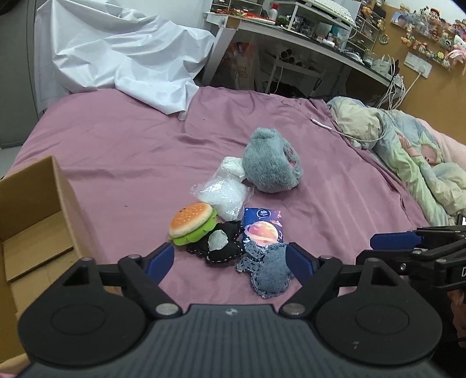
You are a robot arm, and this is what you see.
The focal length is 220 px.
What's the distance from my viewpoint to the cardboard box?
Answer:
The cardboard box is at a depth of 207 mm.
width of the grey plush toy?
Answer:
The real width of the grey plush toy is roughly 92 mm.
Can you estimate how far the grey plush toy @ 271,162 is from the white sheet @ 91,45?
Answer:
The white sheet @ 91,45 and the grey plush toy @ 271,162 sit about 670 mm from each other.
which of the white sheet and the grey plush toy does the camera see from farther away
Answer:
Between the white sheet and the grey plush toy, the one lying at greater depth is the white sheet.
